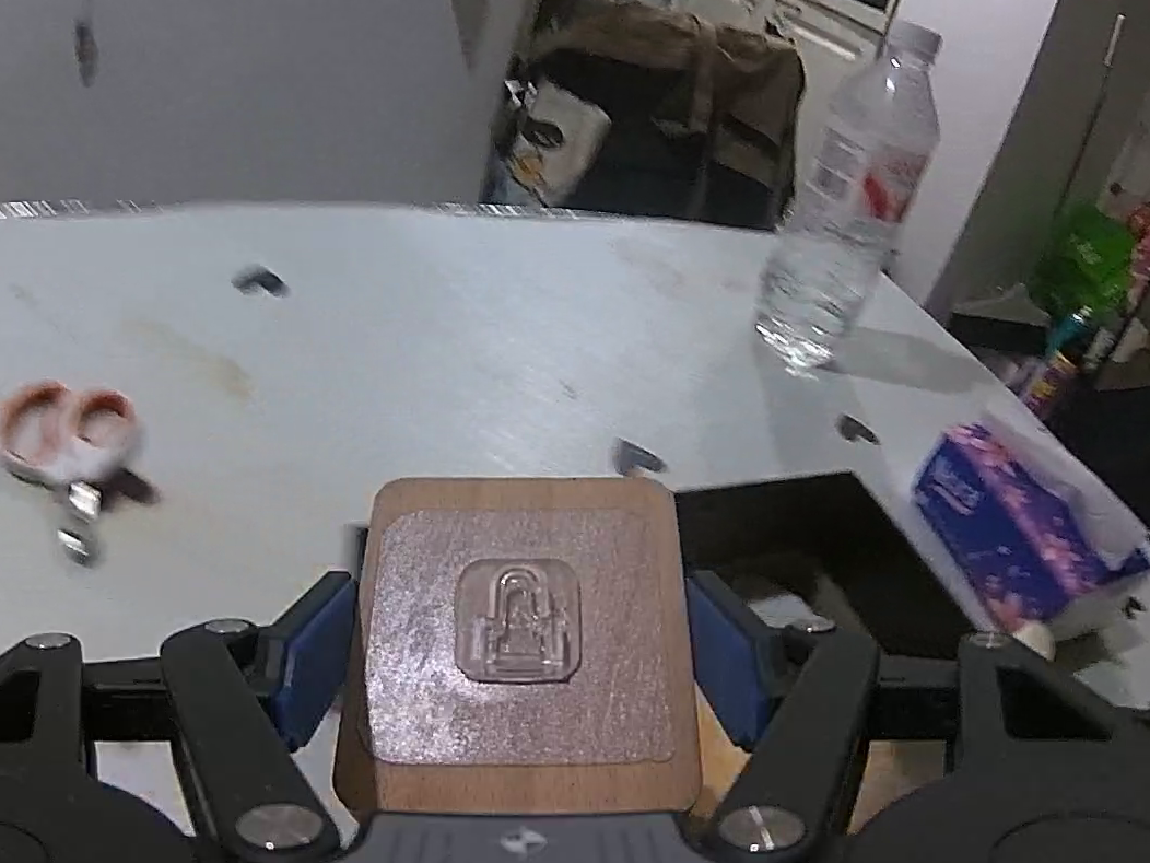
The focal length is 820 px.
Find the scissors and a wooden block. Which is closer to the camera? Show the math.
Scissors: at (58, 438), depth ~ 29.9 cm
Wooden block: at (598, 738), depth ~ 11.1 cm
Comparison: 11.1 < 29.9
Closer: wooden block
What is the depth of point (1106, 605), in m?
0.326
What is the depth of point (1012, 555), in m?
0.337
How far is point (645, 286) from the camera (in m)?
0.537
